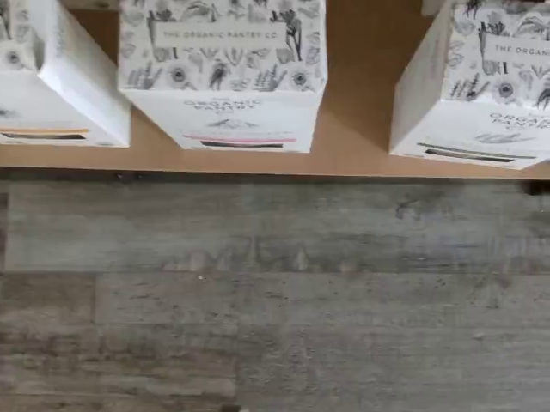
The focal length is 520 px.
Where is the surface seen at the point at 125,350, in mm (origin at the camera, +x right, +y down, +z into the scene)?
(-161, 139, 535)

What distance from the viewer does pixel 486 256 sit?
1.770 feet

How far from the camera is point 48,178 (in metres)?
0.554

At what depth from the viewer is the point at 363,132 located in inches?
18.93

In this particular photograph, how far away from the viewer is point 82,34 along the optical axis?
369mm

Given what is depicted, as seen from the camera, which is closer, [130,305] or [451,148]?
[451,148]

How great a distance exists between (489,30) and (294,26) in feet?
0.363

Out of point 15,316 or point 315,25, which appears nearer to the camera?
point 315,25

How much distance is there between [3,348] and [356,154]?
0.410 meters

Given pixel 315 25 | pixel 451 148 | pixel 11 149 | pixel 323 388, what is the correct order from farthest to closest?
pixel 323 388 > pixel 11 149 > pixel 451 148 > pixel 315 25

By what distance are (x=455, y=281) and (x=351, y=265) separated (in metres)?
0.109

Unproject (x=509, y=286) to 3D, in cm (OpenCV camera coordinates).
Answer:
(23.3, 7.3, 53.6)

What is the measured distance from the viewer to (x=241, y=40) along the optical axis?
0.300 m

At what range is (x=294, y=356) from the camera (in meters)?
0.530

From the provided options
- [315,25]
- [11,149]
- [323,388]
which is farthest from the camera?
[323,388]

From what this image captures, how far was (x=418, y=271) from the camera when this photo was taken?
53.8 centimetres

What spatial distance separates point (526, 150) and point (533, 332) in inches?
9.11

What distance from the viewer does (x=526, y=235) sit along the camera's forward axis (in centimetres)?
54.2

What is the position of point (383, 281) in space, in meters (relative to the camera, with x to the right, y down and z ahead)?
(0.105, 0.068, 0.538)

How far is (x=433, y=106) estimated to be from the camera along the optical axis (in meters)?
0.315

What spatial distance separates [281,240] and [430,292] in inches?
6.42

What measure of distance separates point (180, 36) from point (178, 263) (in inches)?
11.43
